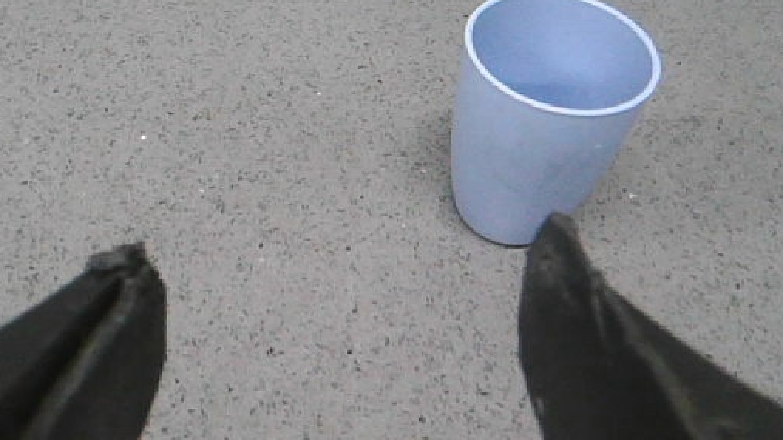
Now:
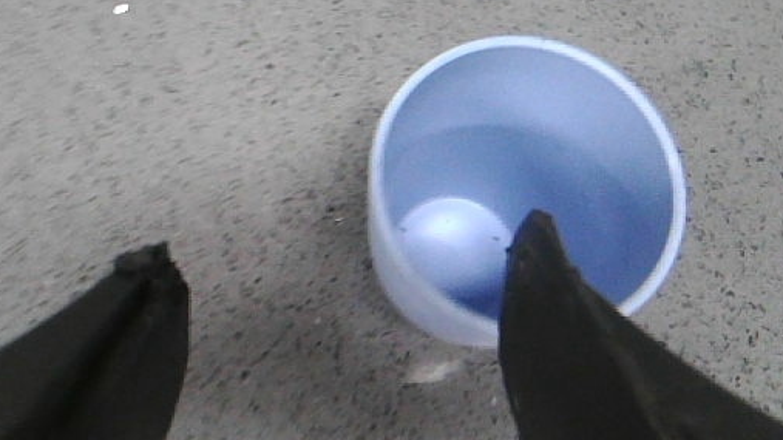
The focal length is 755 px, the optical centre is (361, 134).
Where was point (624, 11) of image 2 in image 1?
hidden
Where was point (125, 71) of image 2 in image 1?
[281, 73]
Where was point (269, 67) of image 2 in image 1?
[379, 82]
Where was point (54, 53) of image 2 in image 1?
[235, 58]
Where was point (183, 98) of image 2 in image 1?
[318, 91]
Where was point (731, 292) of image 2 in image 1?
[721, 254]
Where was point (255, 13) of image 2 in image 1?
[373, 53]
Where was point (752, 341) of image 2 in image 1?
[739, 287]
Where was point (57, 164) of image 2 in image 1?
[228, 116]
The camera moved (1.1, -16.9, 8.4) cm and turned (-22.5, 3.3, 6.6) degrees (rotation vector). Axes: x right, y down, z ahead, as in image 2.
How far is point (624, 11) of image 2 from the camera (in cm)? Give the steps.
Same point in image 1: hidden, so can't triangulate
Estimated depth ≈ 33.2 cm
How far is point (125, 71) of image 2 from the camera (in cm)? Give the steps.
Same point in image 1: (281, 73)
Lens distortion: small
With the camera's turn undone = (281, 73) rotated by (22.5, -3.3, -6.6) degrees = (198, -240)
Shift in y = -240 − 71 = -311 px
Pixels from centre = -240 − 134 = -374 px
Depth = (focal length × move down − pixels from centre × move ahead) / shift = (755 × (-16.9) − (-374) × 8.4) / (-311) = (-12759.5 − (-3141.6)) / (-311) = -9617.9 / (-311) = 30.9 cm
